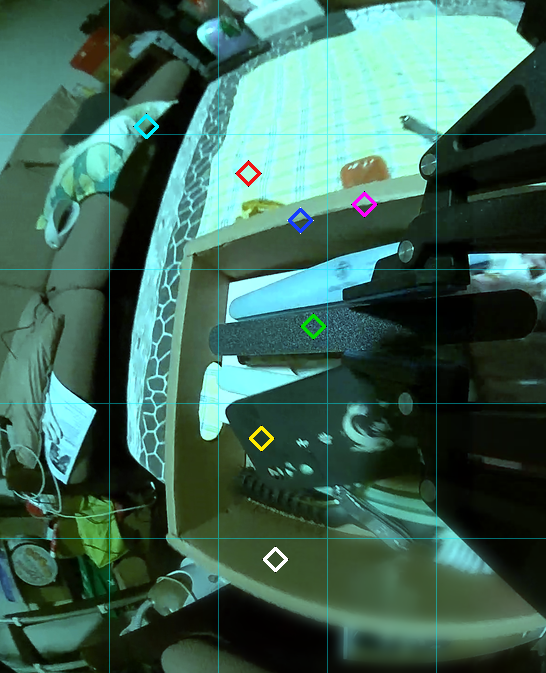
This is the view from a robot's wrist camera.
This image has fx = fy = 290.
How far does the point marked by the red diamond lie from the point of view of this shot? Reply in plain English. About 31.6 cm from the camera.
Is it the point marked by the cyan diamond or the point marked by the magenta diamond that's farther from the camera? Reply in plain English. The point marked by the cyan diamond, by depth.
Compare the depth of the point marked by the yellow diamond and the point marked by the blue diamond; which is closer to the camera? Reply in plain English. Should be the point marked by the blue diamond.
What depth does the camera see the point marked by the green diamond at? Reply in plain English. About 13.0 cm from the camera.
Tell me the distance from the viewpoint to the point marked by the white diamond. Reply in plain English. The camera is 14.7 cm from the point marked by the white diamond.
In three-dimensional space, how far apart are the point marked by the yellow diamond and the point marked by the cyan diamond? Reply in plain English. It's about 105.7 cm.
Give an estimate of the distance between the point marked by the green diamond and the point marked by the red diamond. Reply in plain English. ~27.5 cm
